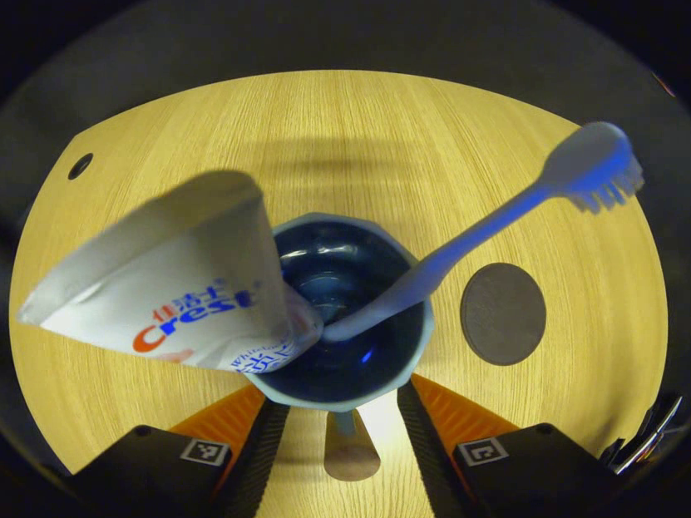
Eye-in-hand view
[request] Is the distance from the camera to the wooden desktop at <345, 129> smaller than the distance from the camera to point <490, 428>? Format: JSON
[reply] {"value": false}
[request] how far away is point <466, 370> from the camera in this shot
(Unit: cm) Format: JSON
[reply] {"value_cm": 22.2}
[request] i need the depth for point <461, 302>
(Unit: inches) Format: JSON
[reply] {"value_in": 9.6}
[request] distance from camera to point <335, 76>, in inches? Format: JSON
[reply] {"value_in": 14.0}
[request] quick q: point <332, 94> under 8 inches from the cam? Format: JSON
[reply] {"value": false}
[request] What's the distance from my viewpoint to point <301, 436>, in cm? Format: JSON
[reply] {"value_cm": 19.3}
